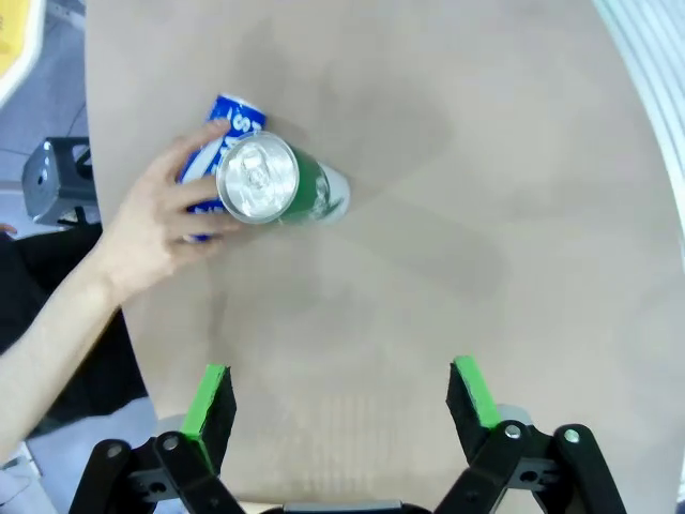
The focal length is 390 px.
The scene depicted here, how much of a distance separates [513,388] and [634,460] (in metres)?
0.18

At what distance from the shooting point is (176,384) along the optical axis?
0.40m

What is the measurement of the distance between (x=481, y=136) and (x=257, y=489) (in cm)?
43.3

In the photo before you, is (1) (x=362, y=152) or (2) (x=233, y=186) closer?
(2) (x=233, y=186)

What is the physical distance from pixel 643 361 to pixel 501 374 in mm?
146

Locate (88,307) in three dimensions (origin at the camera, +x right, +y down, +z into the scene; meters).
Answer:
(-0.212, 0.037, 0.277)

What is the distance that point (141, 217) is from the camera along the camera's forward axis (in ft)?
0.89

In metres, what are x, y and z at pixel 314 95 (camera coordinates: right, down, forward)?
(-0.025, -0.153, 0.333)

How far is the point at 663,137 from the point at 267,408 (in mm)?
472

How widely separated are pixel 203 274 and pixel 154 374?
0.479ft

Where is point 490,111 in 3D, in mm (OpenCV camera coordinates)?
(126, -128, 296)

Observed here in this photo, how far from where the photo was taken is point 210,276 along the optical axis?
37.6 centimetres

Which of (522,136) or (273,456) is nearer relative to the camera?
(522,136)

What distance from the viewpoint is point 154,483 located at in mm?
87

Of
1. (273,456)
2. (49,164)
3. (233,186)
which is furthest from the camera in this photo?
(49,164)

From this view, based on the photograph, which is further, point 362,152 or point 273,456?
point 273,456

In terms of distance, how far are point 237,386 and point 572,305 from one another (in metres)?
0.33

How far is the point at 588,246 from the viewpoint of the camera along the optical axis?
0.936 ft

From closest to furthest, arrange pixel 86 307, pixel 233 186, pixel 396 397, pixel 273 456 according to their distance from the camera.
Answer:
1. pixel 233 186
2. pixel 86 307
3. pixel 396 397
4. pixel 273 456

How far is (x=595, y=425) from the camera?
0.29 m

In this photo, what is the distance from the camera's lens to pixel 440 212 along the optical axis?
315 mm

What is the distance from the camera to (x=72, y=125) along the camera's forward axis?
4.768 feet

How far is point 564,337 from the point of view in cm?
29.7
